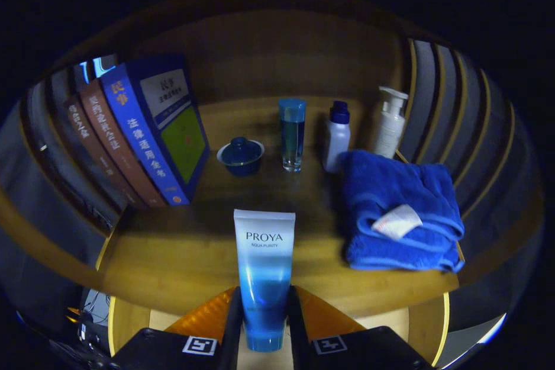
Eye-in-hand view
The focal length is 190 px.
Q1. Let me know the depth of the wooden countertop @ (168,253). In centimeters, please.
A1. 21.3cm

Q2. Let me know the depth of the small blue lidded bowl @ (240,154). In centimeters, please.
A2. 25.1cm

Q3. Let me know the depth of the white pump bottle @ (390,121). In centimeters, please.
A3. 19.7cm

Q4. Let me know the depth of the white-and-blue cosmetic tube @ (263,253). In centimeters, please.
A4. 11.6cm

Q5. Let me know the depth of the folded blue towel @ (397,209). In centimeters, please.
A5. 13.9cm

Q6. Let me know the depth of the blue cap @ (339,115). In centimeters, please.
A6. 18.6cm

